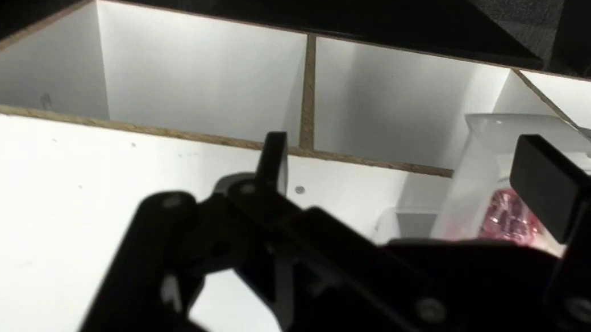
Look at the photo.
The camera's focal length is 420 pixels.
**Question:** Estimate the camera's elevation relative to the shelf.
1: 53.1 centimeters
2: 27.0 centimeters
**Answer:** 2: 27.0 centimeters

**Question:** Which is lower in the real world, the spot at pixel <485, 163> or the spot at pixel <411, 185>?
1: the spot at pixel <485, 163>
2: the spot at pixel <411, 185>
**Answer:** 2: the spot at pixel <411, 185>

